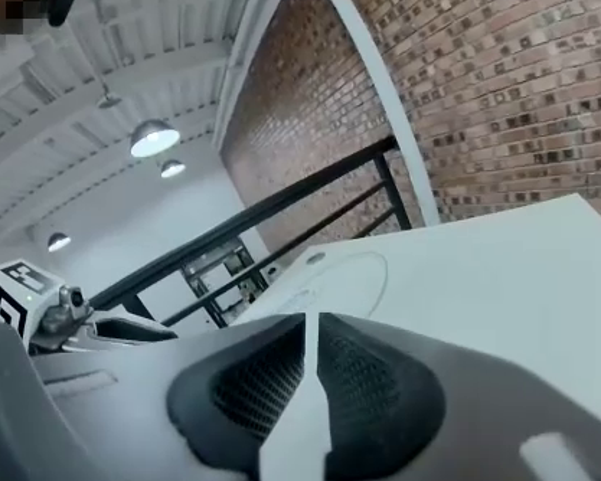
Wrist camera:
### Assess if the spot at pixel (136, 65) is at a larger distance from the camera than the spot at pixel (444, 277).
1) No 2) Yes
2) Yes

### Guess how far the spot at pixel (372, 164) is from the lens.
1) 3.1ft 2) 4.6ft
2) 4.6ft

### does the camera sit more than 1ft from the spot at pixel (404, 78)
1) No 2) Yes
2) Yes

